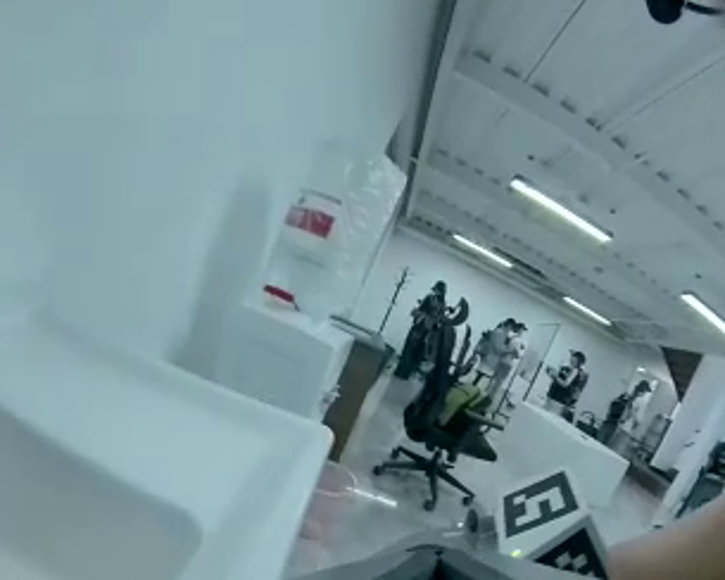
Operator: Which of these two is further from the camera: the spot at pixel (662,571), the spot at pixel (666,488)?
Robot: the spot at pixel (666,488)
Operator: Where along the depth axis is the spot at pixel (402,265), counting from the camera? I need it in feet. No need to be exact.
Robot: 16 feet
Operator: Which has the lower depth value, the spot at pixel (395,524) or the spot at pixel (393,241)?
Robot: the spot at pixel (395,524)
Operator: how far between the spot at pixel (395,524) and the spot at pixel (531,143)
I need it in feet. No need to be exact.
Robot: 11 feet
Operator: I need to know: is the spot at pixel (531,143) over 7.2 feet from the camera?
Robot: yep
